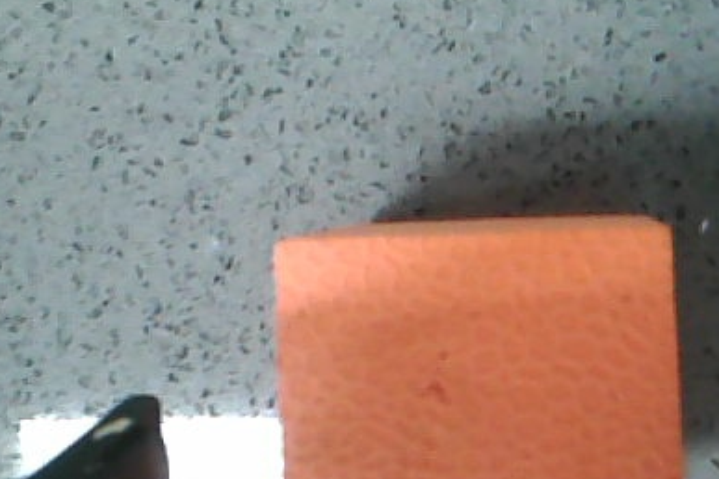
Query: Give me the range from the camera to the orange cube. (Unit: inches)
Result: 5.1
